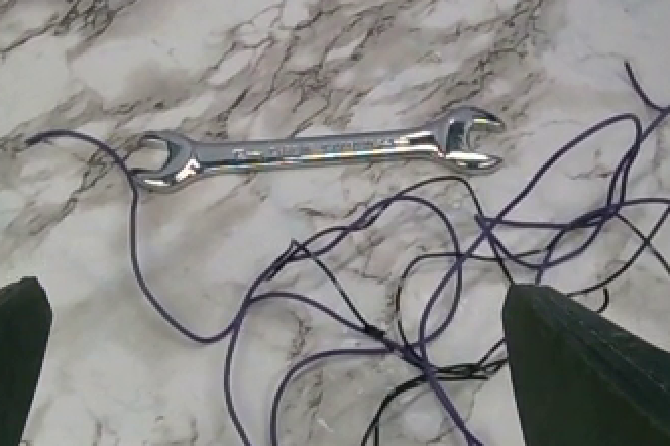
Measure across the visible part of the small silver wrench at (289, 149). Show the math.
Real span ≈ 12.2 cm
Edge pixels: (165, 157), (469, 139)
Apparent span = √((469 − 165)² + (157 − 139)²) = 305 px
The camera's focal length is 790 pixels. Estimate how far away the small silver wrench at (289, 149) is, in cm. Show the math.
Distance from the camera = focal length × real span ÷ apparent span = 790 × 12.2 ÷ 305 = 31.6 cm
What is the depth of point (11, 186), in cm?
30.4
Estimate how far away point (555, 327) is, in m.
0.124
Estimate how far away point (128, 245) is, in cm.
29.8
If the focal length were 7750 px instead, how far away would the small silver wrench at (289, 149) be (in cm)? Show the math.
Distance from the camera = focal length × real span ÷ apparent span = 7750 × 12.2 ÷ 305 = 310.0 cm
